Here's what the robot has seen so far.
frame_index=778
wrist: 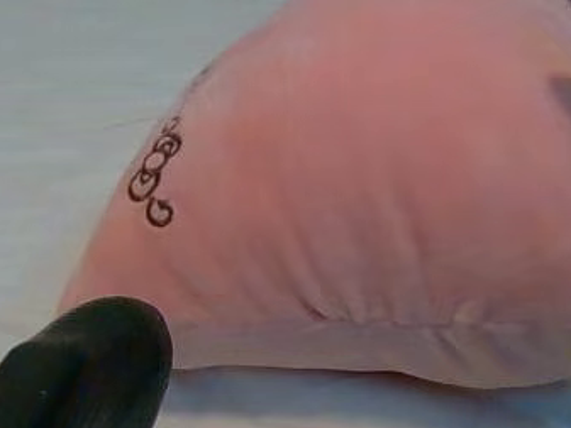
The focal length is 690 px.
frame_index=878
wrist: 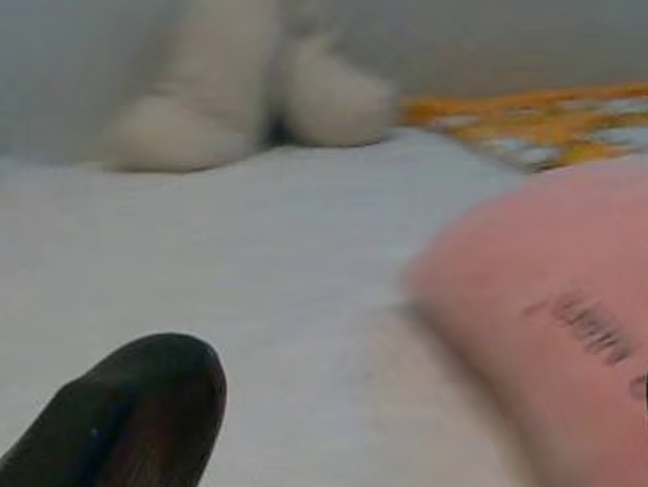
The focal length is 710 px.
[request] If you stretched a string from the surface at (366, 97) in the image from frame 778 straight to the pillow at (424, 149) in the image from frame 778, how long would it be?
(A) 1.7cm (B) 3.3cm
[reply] B
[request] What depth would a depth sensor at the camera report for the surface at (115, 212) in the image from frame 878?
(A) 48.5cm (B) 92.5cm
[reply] B
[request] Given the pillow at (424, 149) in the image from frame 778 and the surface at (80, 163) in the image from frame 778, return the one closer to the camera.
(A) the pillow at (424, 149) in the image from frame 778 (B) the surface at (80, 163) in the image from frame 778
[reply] A
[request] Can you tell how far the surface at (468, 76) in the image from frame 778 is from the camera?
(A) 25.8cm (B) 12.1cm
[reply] A
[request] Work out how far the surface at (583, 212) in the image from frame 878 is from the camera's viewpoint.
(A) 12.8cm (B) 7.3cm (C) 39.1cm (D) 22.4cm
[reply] C
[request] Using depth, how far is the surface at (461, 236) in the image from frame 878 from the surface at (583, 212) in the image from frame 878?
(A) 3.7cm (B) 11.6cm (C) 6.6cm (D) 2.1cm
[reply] B
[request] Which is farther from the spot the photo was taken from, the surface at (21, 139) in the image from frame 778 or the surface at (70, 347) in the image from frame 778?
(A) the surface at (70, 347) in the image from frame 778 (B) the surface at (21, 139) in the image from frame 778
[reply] B
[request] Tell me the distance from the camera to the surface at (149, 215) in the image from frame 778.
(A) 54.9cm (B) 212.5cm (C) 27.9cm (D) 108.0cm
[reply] C
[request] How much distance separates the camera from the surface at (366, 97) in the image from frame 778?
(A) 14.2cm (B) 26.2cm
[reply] B
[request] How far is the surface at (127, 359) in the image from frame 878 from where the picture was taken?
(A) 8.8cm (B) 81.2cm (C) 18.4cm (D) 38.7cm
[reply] A
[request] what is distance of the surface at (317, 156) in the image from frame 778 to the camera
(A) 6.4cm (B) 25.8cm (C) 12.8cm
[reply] B
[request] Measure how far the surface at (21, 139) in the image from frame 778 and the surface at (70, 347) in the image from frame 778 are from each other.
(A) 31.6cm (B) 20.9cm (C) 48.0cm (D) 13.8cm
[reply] C
